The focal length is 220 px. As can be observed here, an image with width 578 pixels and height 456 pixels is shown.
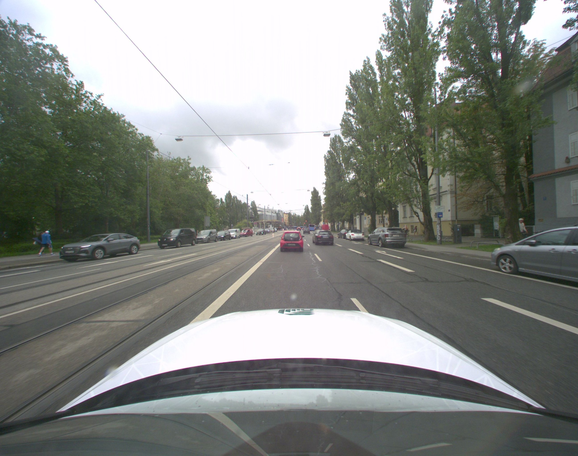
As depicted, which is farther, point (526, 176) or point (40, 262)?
point (526, 176)

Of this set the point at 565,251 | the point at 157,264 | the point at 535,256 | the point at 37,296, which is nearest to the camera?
the point at 37,296

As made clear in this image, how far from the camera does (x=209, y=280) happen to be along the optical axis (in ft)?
21.7

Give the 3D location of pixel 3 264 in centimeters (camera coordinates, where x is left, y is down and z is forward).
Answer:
(1588, 202, 1185)

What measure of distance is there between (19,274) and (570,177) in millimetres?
32178

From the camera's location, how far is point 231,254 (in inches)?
534

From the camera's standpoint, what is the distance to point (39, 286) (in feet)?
20.5

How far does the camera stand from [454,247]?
611 inches

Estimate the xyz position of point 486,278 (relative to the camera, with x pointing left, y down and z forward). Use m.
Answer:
(-5.81, 1.54, 6.49)

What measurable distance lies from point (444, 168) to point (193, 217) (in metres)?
57.7

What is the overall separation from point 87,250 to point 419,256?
61.7 ft

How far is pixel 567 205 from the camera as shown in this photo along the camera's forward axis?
51.9ft

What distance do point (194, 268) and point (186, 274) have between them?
115 cm

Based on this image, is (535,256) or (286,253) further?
(286,253)

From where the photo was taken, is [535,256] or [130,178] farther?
[130,178]

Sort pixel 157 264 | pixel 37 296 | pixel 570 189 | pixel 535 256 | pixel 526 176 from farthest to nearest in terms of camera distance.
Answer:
pixel 526 176
pixel 570 189
pixel 157 264
pixel 535 256
pixel 37 296

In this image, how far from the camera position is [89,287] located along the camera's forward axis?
19.9 ft

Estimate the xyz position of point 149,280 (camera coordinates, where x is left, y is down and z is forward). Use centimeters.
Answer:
(441, 164, 664)

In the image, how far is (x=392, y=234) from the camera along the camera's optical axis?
1710cm

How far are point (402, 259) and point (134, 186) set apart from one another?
29.8m

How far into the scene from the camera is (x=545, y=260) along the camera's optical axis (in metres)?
6.16

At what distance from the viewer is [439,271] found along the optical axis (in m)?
7.66

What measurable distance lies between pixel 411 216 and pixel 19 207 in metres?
45.7
